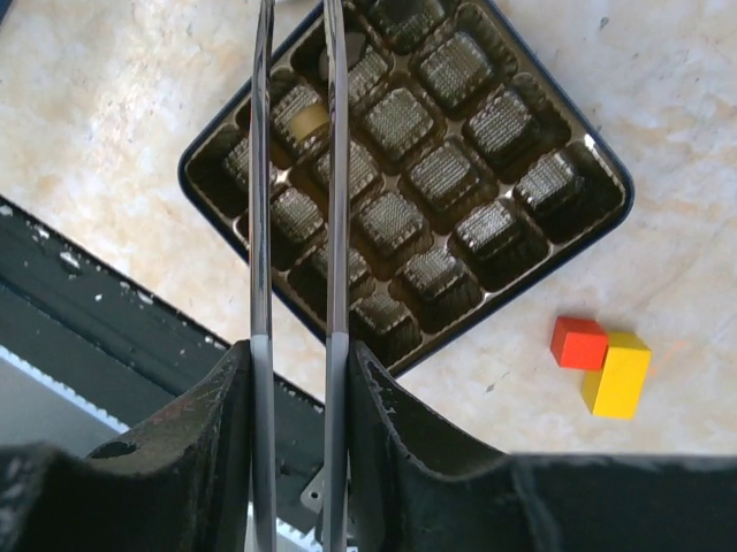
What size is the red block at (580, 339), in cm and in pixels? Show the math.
Actual size ~ 3.1 cm
Endpoints: (576, 368), (583, 320)
Apparent size = sqrt((583 - 576)**2 + (368 - 320)**2) = 49 px
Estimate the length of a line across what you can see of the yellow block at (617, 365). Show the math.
Actual size ~ 5.7 cm
Endpoints: (604, 416), (627, 332)
Apparent size = sqrt((627 - 604)**2 + (416 - 332)**2) = 87 px
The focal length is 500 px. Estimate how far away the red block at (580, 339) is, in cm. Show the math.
Distance = focal length * actual size / apparent size = 500 * 3.1 / 49 = 31.6 cm
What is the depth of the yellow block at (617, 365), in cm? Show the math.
Distance = focal length * actual size / apparent size = 500 * 5.7 / 87 = 32.8 cm
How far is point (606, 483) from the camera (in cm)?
3.3
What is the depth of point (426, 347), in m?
0.294
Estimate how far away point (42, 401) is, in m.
0.429
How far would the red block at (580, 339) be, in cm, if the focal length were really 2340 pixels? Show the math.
Distance = focal length * actual size / apparent size = 2340 * 3.1 / 49 = 148.0 cm
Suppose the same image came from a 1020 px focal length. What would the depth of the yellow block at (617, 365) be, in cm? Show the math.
Distance = focal length * actual size / apparent size = 1020 * 5.7 / 87 = 66.8 cm
